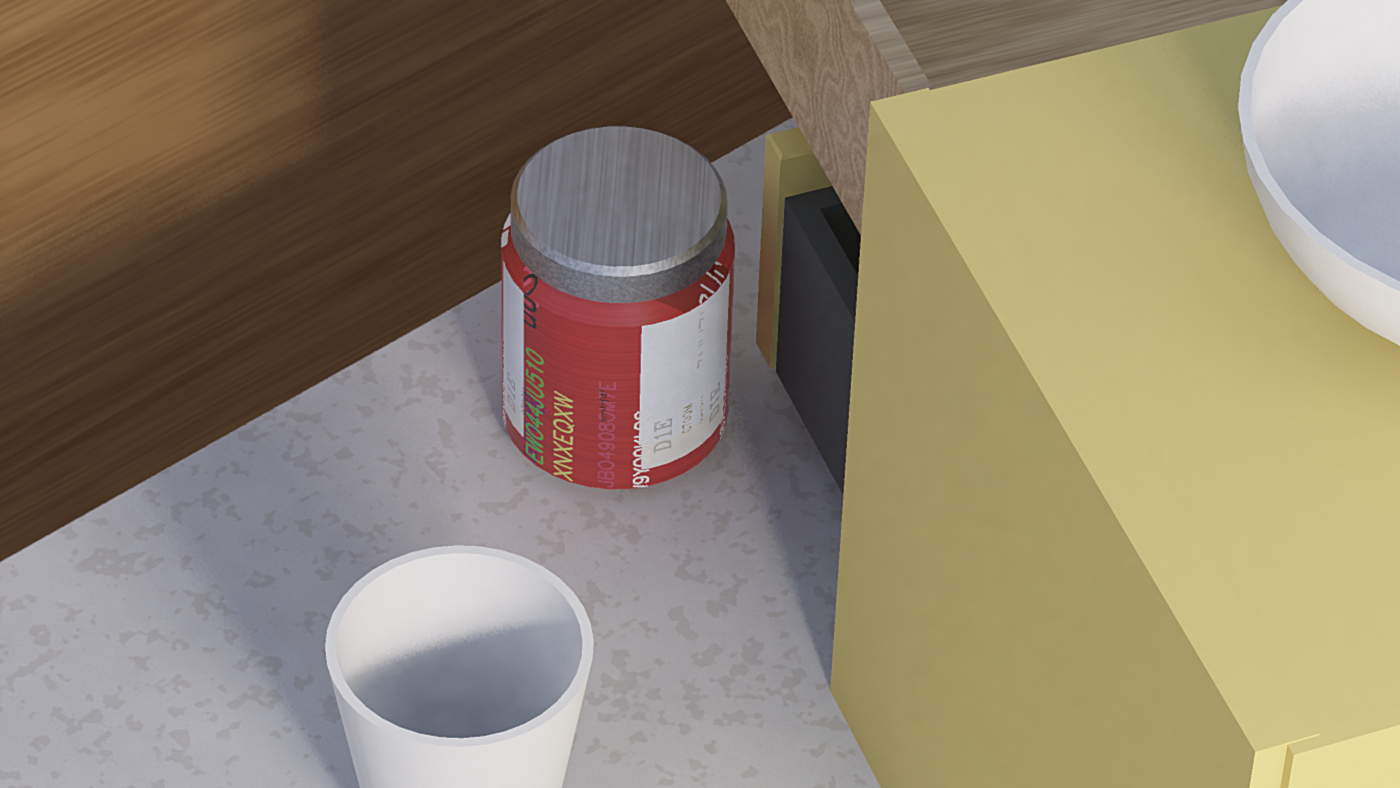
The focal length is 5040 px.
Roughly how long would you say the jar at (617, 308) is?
approx. 0.4 feet
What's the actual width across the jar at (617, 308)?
approx. 0.2 feet
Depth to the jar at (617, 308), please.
approx. 4.9 feet
